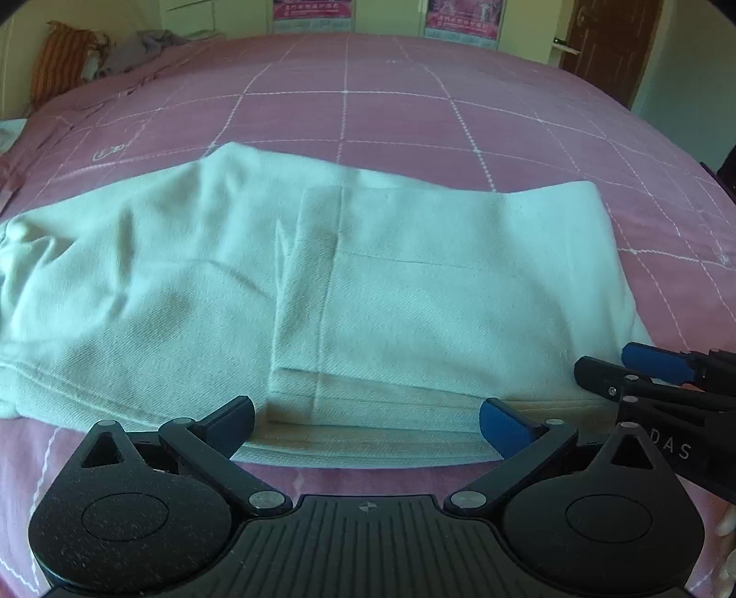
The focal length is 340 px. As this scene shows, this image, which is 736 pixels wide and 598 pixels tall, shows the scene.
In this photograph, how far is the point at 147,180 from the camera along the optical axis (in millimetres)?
258

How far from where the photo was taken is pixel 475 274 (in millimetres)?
206

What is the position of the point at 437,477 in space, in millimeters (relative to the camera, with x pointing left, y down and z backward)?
(-33, 74, -150)

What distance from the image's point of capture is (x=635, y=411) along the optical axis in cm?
10.8

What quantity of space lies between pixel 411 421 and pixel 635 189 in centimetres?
48.3

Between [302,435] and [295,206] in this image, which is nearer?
[302,435]

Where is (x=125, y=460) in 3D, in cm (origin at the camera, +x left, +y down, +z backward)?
(5.9, 3.4, -6.3)

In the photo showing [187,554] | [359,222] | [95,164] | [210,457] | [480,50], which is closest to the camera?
[187,554]

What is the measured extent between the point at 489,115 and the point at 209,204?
0.40 meters

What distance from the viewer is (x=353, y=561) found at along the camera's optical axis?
4.7cm

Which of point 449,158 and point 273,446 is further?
point 449,158

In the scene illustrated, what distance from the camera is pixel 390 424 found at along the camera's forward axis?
15.6 centimetres

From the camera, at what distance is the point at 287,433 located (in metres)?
0.15

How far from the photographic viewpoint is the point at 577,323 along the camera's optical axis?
19.8cm

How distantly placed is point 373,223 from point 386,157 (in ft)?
0.51

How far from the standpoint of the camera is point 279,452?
5.71 inches

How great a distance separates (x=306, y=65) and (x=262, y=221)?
1.637 ft

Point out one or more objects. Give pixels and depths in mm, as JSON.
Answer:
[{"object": "pink checked bed", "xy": [414, 120], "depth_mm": 381}]
